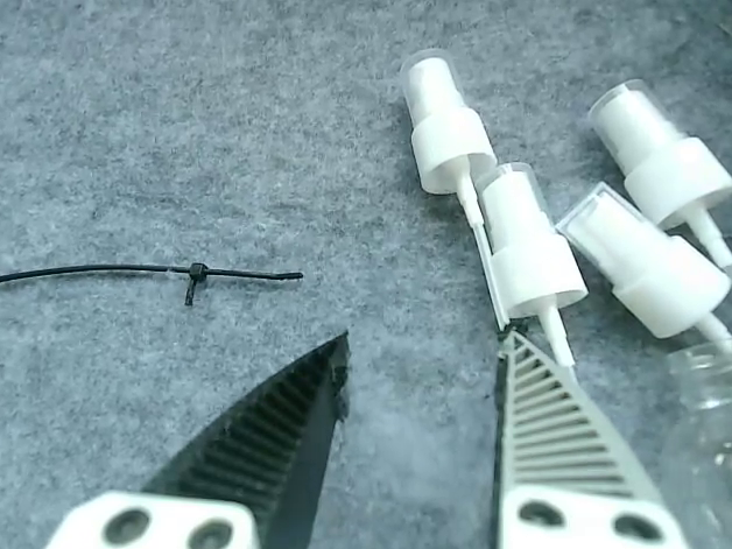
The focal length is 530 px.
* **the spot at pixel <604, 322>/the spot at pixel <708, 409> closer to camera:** the spot at pixel <708, 409>
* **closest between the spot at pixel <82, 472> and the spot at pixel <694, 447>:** the spot at pixel <694, 447>
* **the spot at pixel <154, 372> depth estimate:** 6.6 inches
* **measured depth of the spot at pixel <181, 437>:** 6.3 inches
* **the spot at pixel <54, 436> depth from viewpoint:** 6.5 inches
